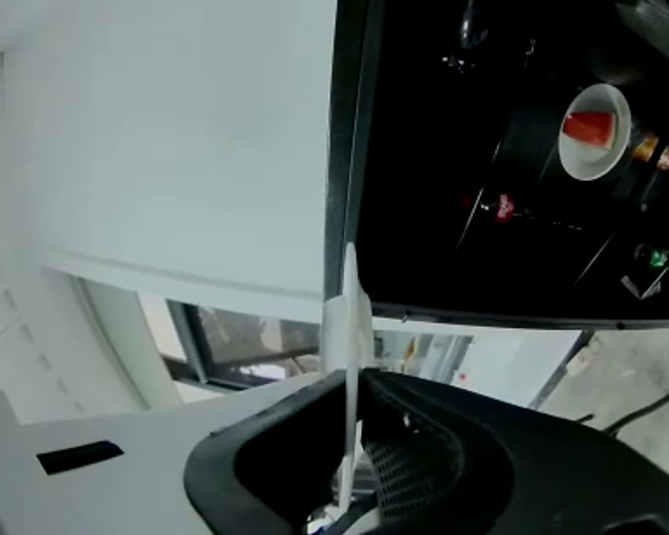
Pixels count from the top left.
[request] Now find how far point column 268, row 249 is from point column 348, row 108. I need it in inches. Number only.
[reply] 22.6
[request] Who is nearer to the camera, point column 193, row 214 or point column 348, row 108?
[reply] point column 348, row 108
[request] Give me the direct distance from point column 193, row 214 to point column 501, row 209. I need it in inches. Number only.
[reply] 29.2
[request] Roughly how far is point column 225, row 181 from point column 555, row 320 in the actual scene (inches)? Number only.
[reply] 29.2
